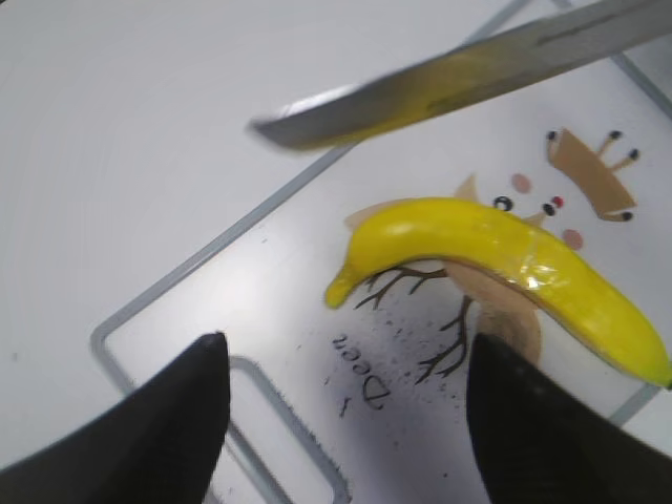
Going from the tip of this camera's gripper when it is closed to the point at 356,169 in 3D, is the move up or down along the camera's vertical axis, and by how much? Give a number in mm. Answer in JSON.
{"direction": "up", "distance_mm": 73}

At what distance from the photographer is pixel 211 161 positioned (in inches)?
12.33

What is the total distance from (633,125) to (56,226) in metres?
0.35

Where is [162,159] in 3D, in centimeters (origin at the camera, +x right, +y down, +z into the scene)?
(-10.7, -4.7, 31.3)

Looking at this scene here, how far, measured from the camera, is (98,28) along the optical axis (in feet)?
1.06

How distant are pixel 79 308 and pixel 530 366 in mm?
273

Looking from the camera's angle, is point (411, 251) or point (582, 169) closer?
point (411, 251)

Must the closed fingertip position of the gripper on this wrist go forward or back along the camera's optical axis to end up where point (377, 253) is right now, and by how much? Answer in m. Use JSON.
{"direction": "forward", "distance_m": 0.159}

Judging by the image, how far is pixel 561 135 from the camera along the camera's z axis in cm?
31.9

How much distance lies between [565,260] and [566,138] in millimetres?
89

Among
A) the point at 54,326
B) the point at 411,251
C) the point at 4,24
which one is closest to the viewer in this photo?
the point at 411,251

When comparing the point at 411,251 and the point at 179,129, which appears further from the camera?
the point at 179,129

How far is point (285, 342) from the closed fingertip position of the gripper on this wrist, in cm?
18.0

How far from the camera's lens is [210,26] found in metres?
0.33

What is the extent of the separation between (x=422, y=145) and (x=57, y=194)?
220mm

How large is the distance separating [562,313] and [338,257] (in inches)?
4.93

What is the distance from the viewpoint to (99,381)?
29.4 centimetres

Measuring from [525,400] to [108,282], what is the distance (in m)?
0.27

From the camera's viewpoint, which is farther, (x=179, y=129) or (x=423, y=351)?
(x=179, y=129)

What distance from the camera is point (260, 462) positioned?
0.29 metres

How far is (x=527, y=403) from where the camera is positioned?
8.7cm

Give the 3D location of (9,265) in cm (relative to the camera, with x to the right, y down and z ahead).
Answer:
(-19.1, 1.7, 30.2)

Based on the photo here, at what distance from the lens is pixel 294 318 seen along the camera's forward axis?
0.30 metres

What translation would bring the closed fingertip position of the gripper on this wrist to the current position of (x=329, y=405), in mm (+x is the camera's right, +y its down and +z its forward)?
(-8, 63, 170)

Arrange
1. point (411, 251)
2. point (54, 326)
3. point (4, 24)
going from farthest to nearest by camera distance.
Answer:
point (4, 24) > point (54, 326) > point (411, 251)

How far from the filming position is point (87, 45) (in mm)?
322

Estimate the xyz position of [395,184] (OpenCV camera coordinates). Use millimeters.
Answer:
(34, -31, 310)
